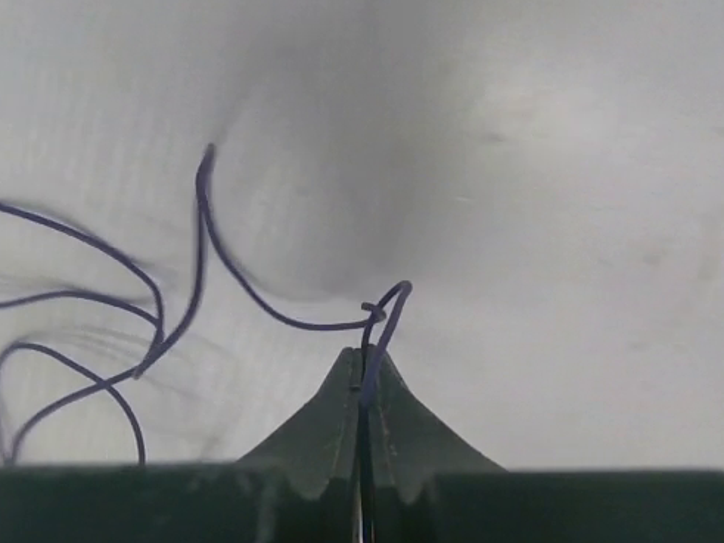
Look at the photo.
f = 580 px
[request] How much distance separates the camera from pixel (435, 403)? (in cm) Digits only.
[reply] 18.5
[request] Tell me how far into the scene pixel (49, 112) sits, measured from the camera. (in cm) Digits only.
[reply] 14.6
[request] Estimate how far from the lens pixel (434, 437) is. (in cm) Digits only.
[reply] 8.7
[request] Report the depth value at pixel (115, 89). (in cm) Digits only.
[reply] 14.3
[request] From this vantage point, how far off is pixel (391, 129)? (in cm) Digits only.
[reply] 14.6
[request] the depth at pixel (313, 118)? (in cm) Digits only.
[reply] 14.5
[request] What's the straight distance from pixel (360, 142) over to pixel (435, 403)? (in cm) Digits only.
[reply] 8.8
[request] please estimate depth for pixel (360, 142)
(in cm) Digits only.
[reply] 14.8
